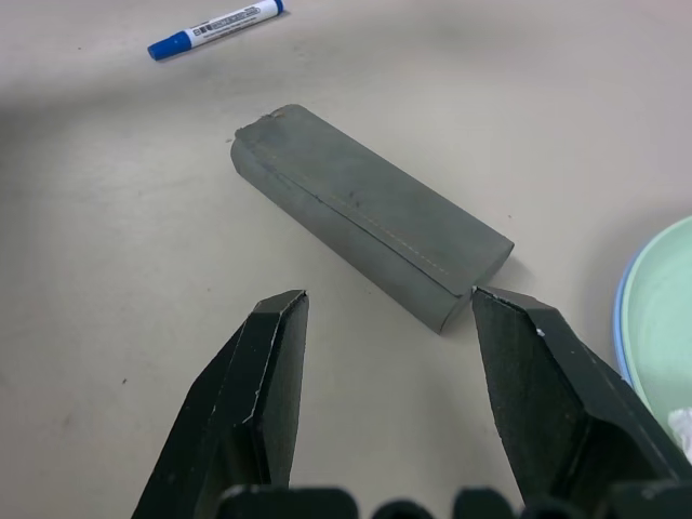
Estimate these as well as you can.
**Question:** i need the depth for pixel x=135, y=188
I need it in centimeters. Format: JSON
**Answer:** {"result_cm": 22.7}

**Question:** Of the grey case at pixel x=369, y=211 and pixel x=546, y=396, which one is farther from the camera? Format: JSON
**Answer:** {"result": "grey case at pixel x=369, y=211"}

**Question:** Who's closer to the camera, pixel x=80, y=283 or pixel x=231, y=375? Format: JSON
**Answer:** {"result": "pixel x=231, y=375"}

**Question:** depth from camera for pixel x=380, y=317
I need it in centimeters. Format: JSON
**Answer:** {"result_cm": 18.9}

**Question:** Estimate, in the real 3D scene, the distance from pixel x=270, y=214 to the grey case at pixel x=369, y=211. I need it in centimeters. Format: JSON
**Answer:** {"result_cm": 6.0}

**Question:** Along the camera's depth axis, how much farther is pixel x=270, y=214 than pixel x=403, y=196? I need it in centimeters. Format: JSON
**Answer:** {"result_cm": 2.9}

